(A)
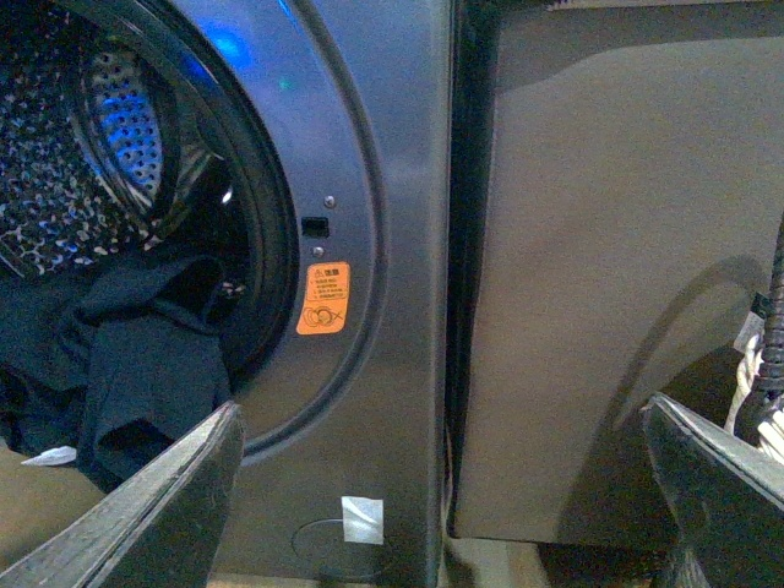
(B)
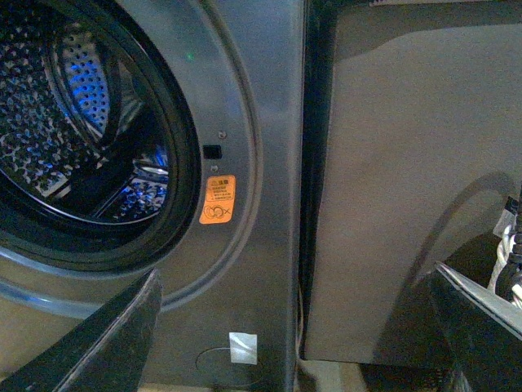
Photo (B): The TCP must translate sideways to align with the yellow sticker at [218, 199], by 6 centimeters to the left.
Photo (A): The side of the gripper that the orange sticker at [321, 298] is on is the left.
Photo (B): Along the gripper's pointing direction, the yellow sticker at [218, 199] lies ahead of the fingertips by 23 centimeters.
